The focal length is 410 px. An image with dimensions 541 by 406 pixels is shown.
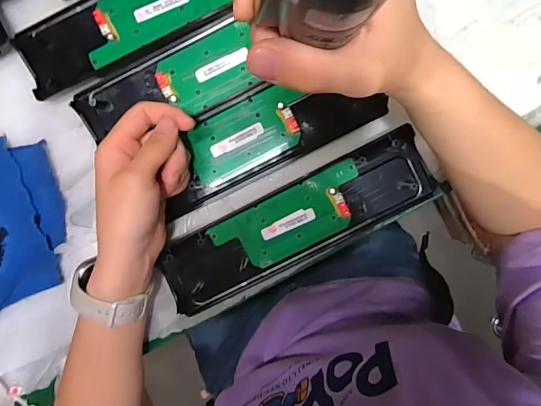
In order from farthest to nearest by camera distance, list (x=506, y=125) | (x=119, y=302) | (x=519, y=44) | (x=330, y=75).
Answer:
(x=519, y=44)
(x=119, y=302)
(x=506, y=125)
(x=330, y=75)

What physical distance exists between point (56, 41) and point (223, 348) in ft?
1.380

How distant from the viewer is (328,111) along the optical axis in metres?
0.348

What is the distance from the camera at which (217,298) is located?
0.367 m

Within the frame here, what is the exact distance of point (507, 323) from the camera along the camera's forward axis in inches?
11.06

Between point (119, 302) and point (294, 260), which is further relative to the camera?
point (294, 260)

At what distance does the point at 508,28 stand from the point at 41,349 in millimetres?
506

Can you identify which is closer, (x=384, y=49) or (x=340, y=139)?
(x=384, y=49)

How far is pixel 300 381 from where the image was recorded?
32.7cm

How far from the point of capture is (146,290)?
32.4cm

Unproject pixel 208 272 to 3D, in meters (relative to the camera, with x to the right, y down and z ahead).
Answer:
(-0.057, 0.063, 0.368)

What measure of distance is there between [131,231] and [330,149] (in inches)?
7.17

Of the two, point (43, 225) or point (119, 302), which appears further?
point (43, 225)

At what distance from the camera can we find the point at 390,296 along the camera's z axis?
473mm

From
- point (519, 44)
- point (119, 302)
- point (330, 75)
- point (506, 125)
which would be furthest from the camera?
point (519, 44)

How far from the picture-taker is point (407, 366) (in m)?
0.279

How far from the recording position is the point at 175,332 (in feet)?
1.249

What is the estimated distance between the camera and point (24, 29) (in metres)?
0.362

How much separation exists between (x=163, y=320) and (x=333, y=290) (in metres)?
0.216

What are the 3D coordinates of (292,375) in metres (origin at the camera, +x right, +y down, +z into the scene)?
(0.019, 0.144, 0.340)

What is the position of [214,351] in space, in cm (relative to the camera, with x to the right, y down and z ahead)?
(-7.7, 20.7, 56.5)

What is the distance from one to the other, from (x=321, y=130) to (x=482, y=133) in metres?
0.136
